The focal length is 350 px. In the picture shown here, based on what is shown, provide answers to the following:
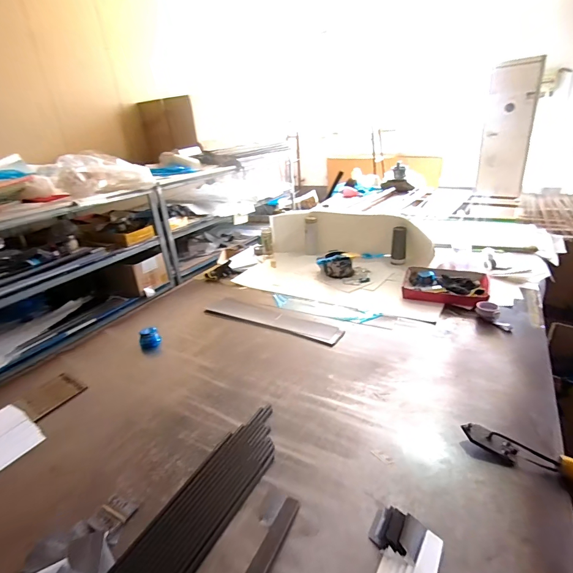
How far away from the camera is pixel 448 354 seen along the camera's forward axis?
3.410ft

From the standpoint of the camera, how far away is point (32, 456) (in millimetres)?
833

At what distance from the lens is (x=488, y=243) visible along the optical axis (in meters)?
1.916

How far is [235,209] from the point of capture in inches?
113.47

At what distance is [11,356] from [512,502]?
203.5 cm

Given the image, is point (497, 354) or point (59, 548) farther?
point (497, 354)

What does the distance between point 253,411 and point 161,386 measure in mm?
303

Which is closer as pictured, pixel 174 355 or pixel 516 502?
pixel 516 502

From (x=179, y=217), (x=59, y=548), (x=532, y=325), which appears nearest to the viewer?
(x=59, y=548)

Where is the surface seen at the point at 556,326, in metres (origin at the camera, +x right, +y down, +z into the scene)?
(1.145, 0.170, 1.471)

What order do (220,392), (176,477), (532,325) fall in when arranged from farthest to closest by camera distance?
(532,325), (220,392), (176,477)

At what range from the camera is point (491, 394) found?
34.90 inches

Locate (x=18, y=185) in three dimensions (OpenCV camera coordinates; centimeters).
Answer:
(-143.1, -54.1, 185.0)

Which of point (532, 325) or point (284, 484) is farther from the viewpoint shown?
point (532, 325)

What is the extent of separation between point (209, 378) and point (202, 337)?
0.786ft

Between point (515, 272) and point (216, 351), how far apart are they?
4.229 ft

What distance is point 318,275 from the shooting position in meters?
1.616

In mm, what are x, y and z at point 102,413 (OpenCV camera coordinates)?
(-491, 339, 924)

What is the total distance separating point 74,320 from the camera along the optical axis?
2.018 meters

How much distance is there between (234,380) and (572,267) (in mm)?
1944

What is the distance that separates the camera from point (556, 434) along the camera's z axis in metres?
0.776

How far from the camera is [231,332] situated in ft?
4.115

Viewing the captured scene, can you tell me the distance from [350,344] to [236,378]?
0.383 meters
